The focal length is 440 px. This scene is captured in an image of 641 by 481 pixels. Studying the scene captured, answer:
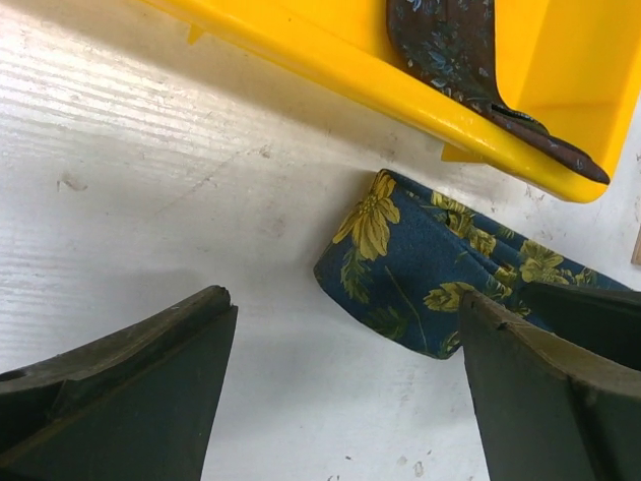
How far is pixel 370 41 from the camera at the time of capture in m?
0.197

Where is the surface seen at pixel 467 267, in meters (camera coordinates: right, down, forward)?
(0.058, 0.011, 0.170)

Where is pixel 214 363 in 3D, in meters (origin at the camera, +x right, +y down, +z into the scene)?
(-0.031, 0.037, 0.133)

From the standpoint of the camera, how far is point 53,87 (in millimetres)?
155

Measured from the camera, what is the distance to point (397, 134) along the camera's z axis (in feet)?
0.707

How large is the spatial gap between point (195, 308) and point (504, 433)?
8.4 cm

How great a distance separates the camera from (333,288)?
0.620 ft

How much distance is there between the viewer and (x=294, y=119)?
0.630 feet

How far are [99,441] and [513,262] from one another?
0.225 meters

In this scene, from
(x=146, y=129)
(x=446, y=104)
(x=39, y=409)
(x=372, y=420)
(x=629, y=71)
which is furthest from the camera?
(x=372, y=420)

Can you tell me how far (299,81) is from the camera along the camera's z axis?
0.624 feet

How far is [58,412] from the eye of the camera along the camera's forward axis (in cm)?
6.8

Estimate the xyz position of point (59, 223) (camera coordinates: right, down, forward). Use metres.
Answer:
(-0.092, -0.006, 0.163)

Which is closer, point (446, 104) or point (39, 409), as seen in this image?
point (39, 409)

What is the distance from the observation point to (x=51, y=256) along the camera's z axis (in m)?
0.163

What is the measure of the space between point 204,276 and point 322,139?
0.257ft

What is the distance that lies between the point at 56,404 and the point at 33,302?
115 mm

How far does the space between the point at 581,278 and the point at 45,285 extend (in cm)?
28.6

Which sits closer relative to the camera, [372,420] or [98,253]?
[98,253]

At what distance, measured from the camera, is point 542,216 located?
27.2 centimetres

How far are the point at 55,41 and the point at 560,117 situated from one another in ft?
0.719

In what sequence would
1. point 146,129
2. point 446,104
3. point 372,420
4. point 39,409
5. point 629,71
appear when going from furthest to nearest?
point 372,420, point 629,71, point 146,129, point 446,104, point 39,409
